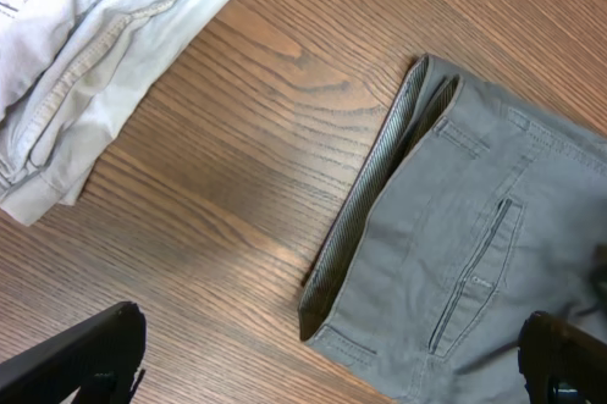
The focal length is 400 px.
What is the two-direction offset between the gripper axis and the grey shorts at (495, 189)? 12.4 centimeters to the right / 6.5 centimeters down.
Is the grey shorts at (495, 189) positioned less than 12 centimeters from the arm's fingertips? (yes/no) No.
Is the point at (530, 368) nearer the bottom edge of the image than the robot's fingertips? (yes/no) Yes.
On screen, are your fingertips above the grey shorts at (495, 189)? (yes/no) No.
